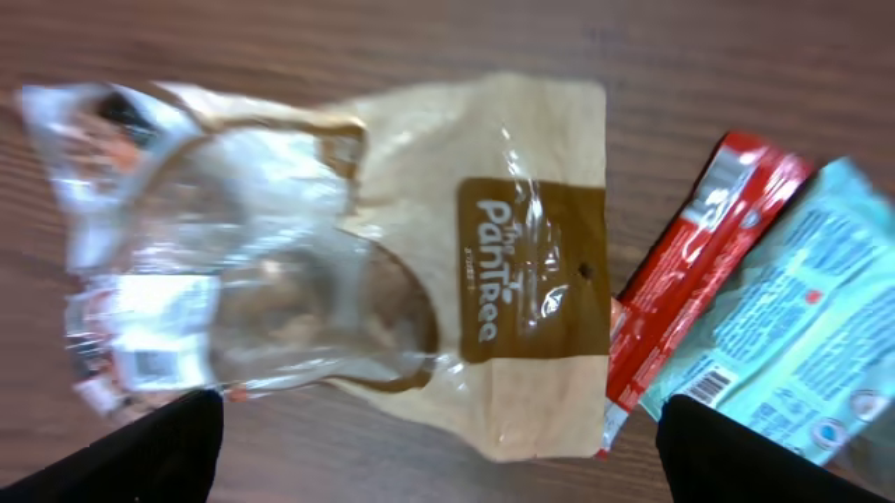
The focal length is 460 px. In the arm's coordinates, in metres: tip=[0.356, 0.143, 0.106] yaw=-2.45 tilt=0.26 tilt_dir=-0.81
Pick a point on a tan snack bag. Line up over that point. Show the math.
Tan snack bag: at (421, 266)
Spot straight below the gripper: (447, 308)
Error right in the image ≈ -0.010 m
Error up in the image ≈ 0.015 m
Image right, in the arm's axes = (cos(yaw), sin(yaw)) = (cos(-2.45), sin(-2.45)) = (-0.770, -0.638)
Image up, in the arm's axes = (-sin(yaw), cos(yaw)) = (0.638, -0.770)
Move = error right × image right + error up × image up = -0.010 × (-0.770, -0.638) + 0.015 × (0.638, -0.770) = (0.017, -0.005) m
New position = tip + move = (0.356, 0.143) + (0.017, -0.005) = (0.373, 0.138) m
Length of the move = √(0.017² + (-0.005)²) = 0.018 m
Lined up before the move (within 0.02 m)? 0.018 < 0.02, so yes
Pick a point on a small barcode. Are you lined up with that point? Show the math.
Small barcode: at (699, 384)
Spot straight below the gripper: (447, 308)
Error right in the image ≈ 0.107 m
Error up in the image ≈ -0.038 m
Image right, in the arm's axes = (cos(yaw), sin(yaw)) = (cos(-2.45), sin(-2.45)) = (-0.770, -0.638)
Image up, in the arm's axes = (-sin(yaw), cos(yaw)) = (0.638, -0.770)
Move = error right × image right + error up × image up = 0.107 × (-0.770, -0.638) + (-0.038) × (0.638, -0.770) = (-0.107, -0.039) m
New position = tip + move = (0.356, 0.143) + (-0.107, -0.039) = (0.249, 0.104) m
Length of the move = √((-0.107)² + (-0.039)²) = 0.114 m
Lined up (within 0.02 m)? 0.114 ≥ 0.02, so no
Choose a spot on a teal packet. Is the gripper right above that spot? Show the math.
Teal packet: at (799, 322)
Spot straight below the gripper: (447, 308)
Error right in the image ≈ 0.141 m
Error up in the image ≈ -0.008 m
Image right, in the arm's axes = (cos(yaw), sin(yaw)) = (cos(-2.45), sin(-2.45)) = (-0.770, -0.638)
Image up, in the arm's axes = (-sin(yaw), cos(yaw)) = (0.638, -0.770)
Move = error right × image right + error up × image up = 0.141 × (-0.770, -0.638) + (-0.008) × (0.638, -0.770) = (-0.114, -0.084) m
New position = tip + move = (0.356, 0.143) + (-0.114, -0.084) = (0.242, 0.059) m
Length of the move = √((-0.114)² + (-0.084)²) = 0.142 m
Lined up (within 0.02 m)? 0.142 ≥ 0.02, so no
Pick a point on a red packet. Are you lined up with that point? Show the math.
Red packet: at (692, 266)
Spot straight below the gripper: (447, 308)
Error right in the image ≈ 0.103 m
Error up in the image ≈ 0.012 m
Image right, in the arm's axes = (cos(yaw), sin(yaw)) = (cos(-2.45), sin(-2.45)) = (-0.770, -0.638)
Image up, in the arm's axes = (-sin(yaw), cos(yaw)) = (0.638, -0.770)
Move = error right × image right + error up × image up = 0.103 × (-0.770, -0.638) + 0.012 × (0.638, -0.770) = (-0.072, -0.075) m
New position = tip + move = (0.356, 0.143) + (-0.072, -0.075) = (0.284, 0.068) m
Length of the move = √((-0.072)² + (-0.075)²) = 0.104 m
Lined up (within 0.02 m)? 0.104 ≥ 0.02, so no
